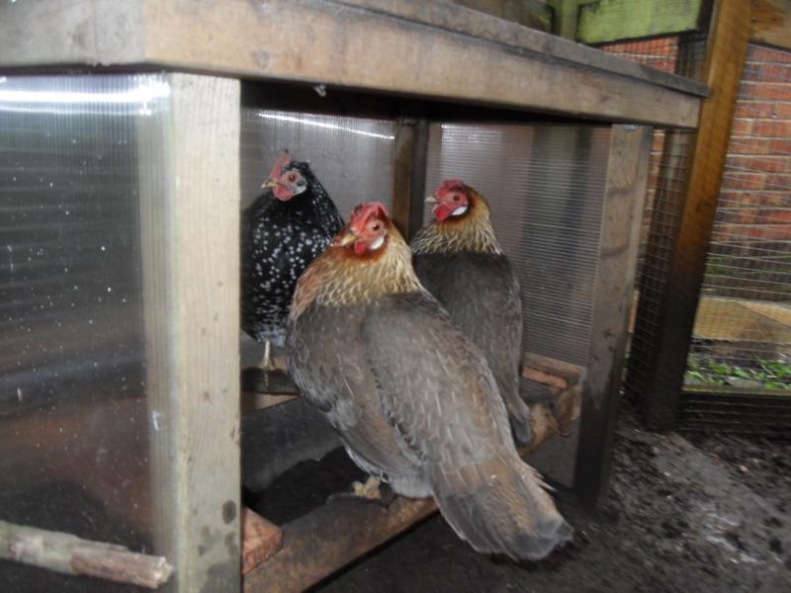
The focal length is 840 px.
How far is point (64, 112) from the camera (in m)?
0.736
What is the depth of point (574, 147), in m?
1.304
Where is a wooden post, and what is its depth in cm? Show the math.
Location: (610, 306)
Edge pixels: (589, 502), (634, 126)
Apparent size = √((634 - 589)² + (502 - 126)²) = 379 px
Physical size ≈ 57.0 cm
Distance = focal length · physical size / apparent size = 840 · 57.0 / 379 = 126.3 cm
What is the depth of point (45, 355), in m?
0.799
